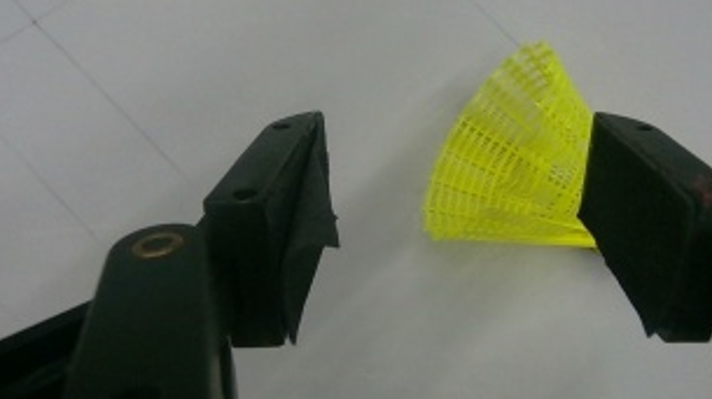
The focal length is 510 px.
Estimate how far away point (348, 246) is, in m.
0.17
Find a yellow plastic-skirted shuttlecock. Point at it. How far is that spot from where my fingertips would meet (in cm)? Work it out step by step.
Where the fingertips would meet: pixel (454, 162), depth ≈ 10.8 cm
Yellow plastic-skirted shuttlecock: pixel (505, 190), depth ≈ 17.5 cm
Forward = object depth - fingertip depth = 17.5 - 10.8 = 6.7 cm
Right of the fingertips ≈ 2.1 cm
Down from the fingertips ≈ 0.6 cm
Straight-line distance = √(forward² + right² + down²) = √(6.7² + 2.1² + 0.6²) = 7.0 cm
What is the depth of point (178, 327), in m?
0.06
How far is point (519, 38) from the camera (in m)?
0.19
